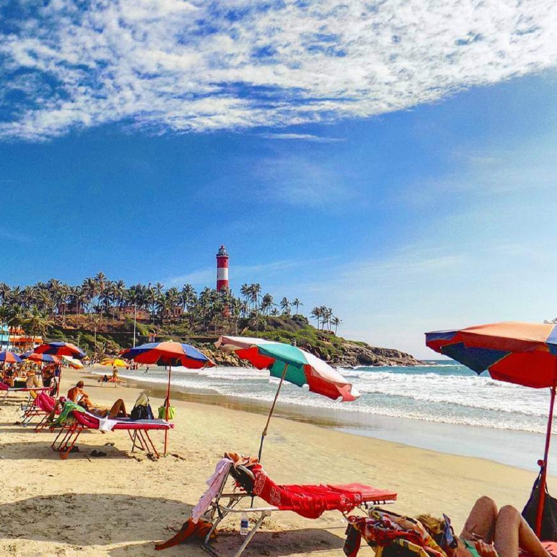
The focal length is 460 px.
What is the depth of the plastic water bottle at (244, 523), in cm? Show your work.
Edges: (245, 512), (244, 535)
Actual size ≈ 24.9 cm
Size in the image = √((245 − 244)² + (535 − 512)²) = 23 px
Depth = focal length × actual size ÷ size in the image = 460 × 24.9 ÷ 23 = 498.0 cm
